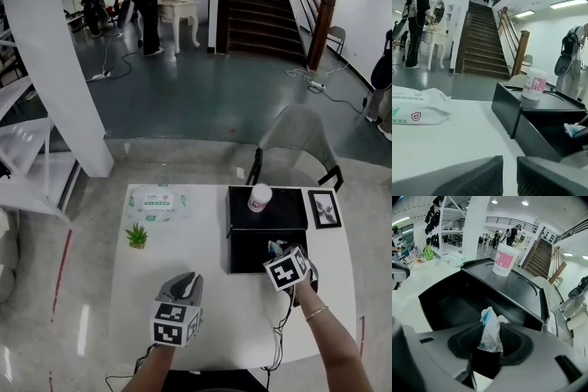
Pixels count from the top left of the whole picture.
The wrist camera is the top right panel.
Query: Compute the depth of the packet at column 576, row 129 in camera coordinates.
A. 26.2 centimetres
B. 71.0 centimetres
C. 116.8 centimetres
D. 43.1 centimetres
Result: A
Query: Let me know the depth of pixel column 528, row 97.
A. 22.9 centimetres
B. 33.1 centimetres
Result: B
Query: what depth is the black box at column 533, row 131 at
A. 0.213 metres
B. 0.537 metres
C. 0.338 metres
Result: A
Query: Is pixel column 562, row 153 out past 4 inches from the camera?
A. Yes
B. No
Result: A
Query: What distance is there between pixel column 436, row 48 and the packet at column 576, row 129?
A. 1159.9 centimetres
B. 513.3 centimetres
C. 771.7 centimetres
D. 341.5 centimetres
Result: D
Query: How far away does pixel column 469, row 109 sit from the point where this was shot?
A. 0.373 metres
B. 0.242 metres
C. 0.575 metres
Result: A
